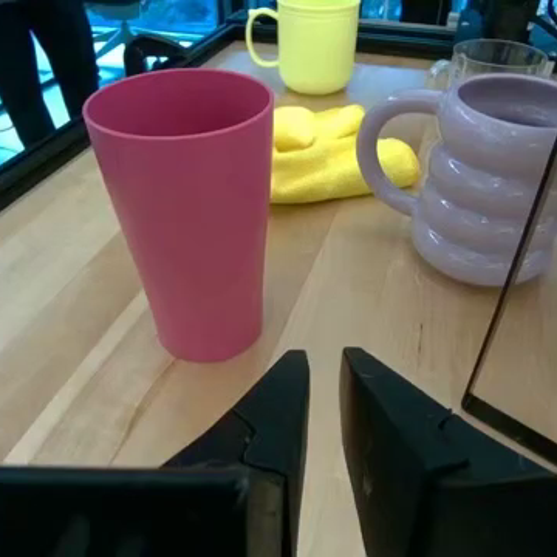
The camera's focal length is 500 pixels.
Query: I'm trying to figure out the layout here. Is the handle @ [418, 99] on the left or the right of the cloth @ [314, 136] in the photo?
Result: right
Query: quick one: in the image, would the purple mug go down or up to get to the cloth @ [314, 136]?
Result: up
Query: To get to the handle, does the purple mug need to travel up or down in the frame?
Result: up
Query: quick one: does the red cup move right or left to get to the purple mug?
Result: right
